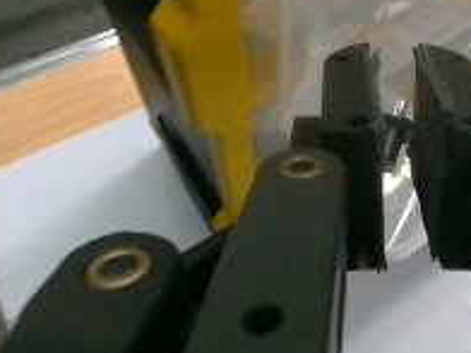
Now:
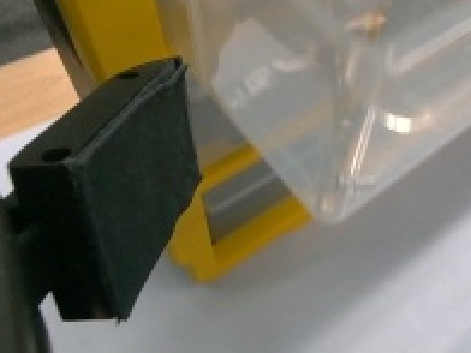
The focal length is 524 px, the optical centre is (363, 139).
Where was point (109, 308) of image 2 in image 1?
on the gripper
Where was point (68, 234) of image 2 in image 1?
on the gripper
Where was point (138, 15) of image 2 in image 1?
[232, 73]
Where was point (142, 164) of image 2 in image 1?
on the gripper
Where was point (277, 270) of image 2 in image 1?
hidden
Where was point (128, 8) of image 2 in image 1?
[225, 68]
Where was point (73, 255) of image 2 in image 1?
on the gripper
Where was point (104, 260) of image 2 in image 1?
on the gripper
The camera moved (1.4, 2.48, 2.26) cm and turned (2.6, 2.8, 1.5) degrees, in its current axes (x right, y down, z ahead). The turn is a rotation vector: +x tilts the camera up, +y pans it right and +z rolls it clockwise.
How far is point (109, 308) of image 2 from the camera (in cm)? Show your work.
Same point in image 1: it moves with the camera, so can't triangulate
Estimated depth ~ 7.7 cm
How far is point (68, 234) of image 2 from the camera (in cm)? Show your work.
Same point in image 1: it moves with the camera, so can't triangulate
Estimated depth ~ 7.1 cm
